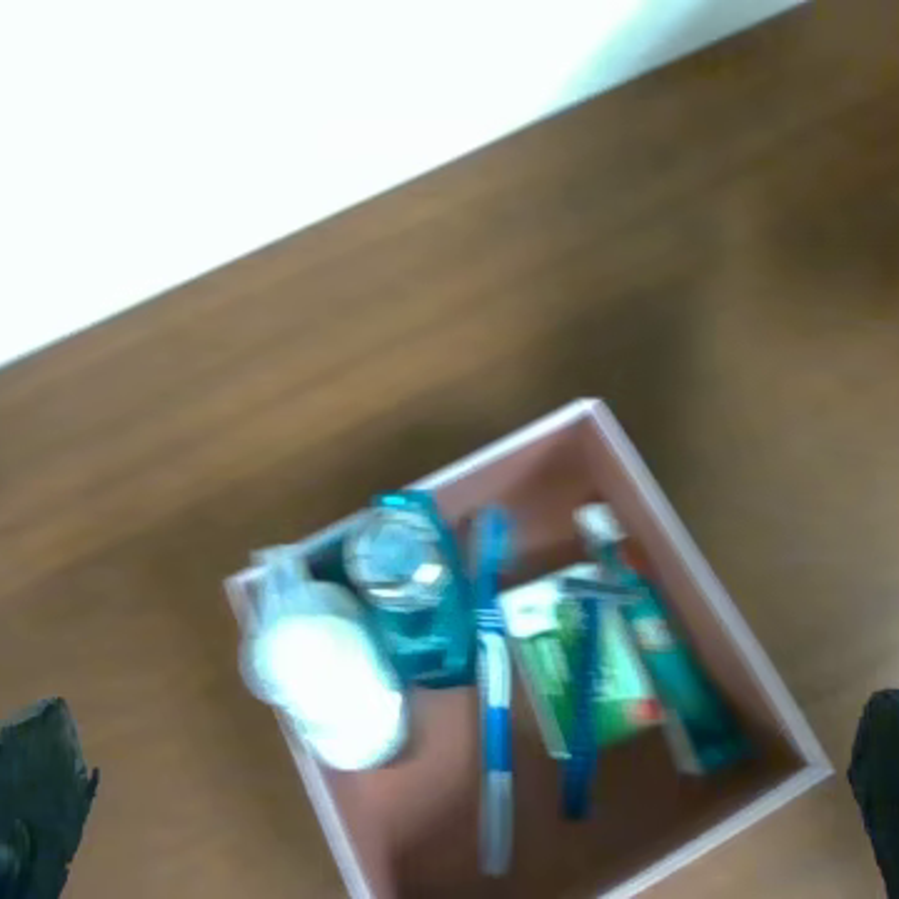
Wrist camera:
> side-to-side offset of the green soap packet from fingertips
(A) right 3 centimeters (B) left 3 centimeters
A
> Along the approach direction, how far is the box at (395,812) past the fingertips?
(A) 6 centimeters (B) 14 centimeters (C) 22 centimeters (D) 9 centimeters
C
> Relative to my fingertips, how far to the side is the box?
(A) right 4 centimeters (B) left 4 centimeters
B
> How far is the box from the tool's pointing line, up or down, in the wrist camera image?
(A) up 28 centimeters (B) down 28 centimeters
B
